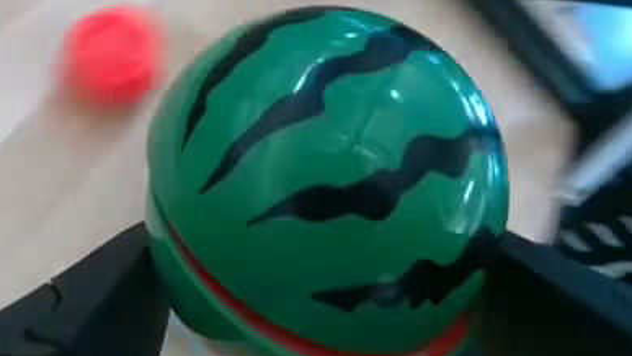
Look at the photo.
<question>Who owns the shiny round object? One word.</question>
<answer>Unknown</answer>
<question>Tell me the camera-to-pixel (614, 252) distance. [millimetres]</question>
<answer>766 millimetres</answer>
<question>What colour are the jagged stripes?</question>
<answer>The jagged stripes are black.</answer>
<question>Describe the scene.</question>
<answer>A shiny, rounded green object with jagged stripes like a watermelon fills the middle of the view, between dark gripper fingers at the lower corners. A blurry, small red round object lies on a pale surface at the upper left. Out-of-focus dark items are on the right.</answer>
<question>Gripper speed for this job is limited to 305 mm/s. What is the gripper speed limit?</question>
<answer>305 mm/s</answer>
